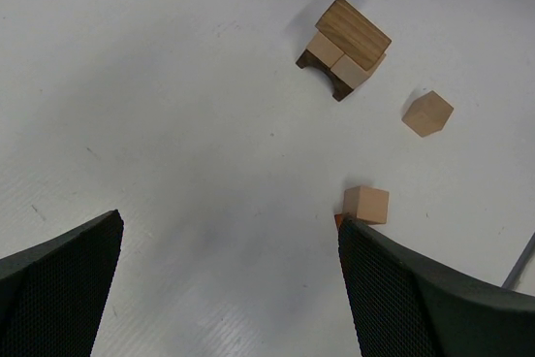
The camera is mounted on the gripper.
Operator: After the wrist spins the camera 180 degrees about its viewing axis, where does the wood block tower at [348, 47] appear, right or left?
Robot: Left.
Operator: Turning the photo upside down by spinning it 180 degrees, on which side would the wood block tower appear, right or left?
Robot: Left.
